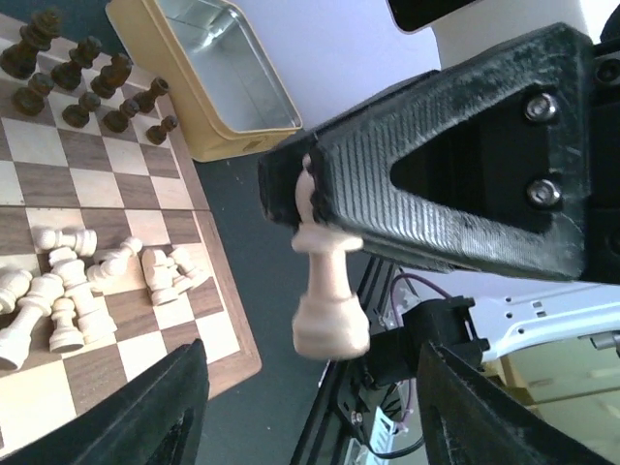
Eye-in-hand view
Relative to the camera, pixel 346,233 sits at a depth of 76mm.
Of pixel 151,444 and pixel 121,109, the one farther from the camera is pixel 121,109.
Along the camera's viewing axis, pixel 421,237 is 78mm out.
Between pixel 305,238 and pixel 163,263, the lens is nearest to pixel 305,238.
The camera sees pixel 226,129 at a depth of 356mm.
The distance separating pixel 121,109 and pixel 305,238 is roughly 253mm.
